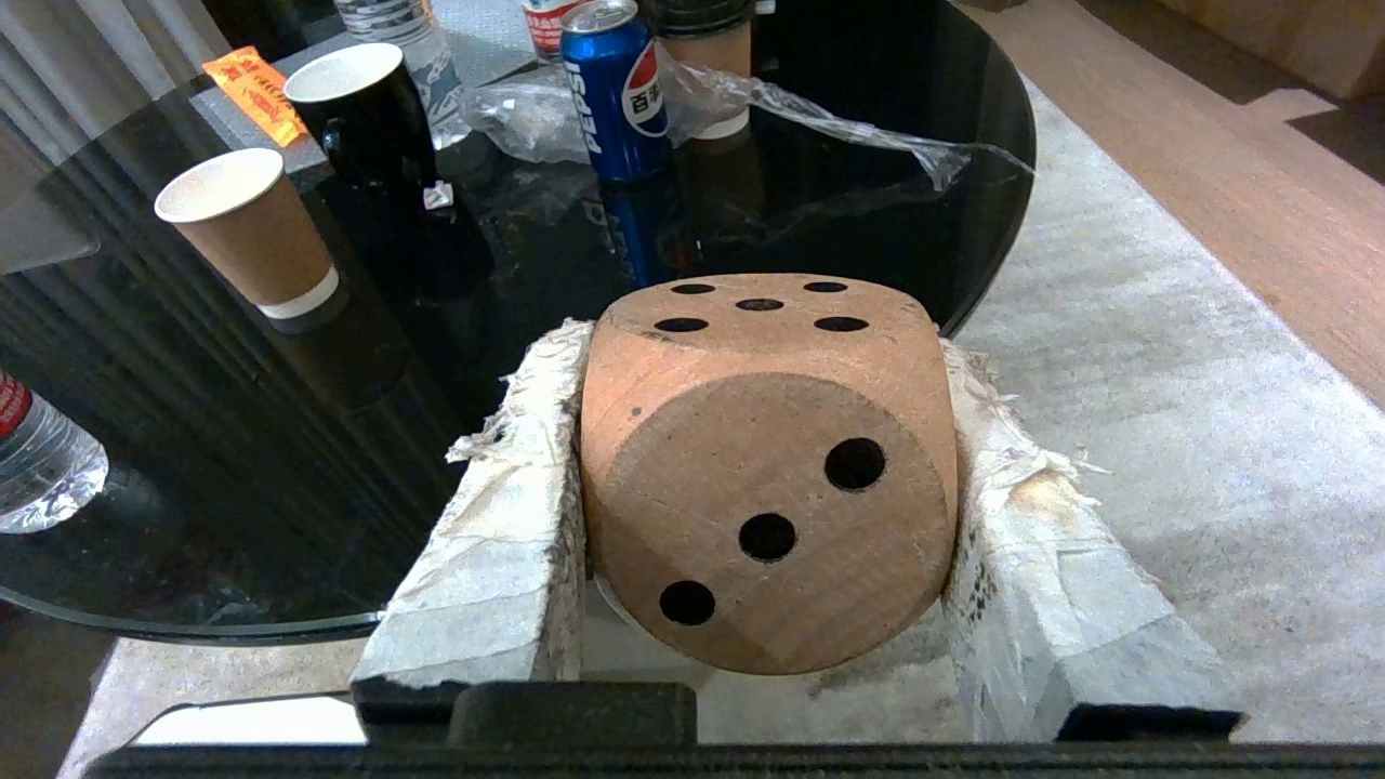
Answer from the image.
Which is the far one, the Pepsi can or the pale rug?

the pale rug

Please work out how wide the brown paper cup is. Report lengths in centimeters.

7.4 cm

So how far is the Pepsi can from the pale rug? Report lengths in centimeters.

73.2 cm

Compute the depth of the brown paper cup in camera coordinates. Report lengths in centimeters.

44.0 cm

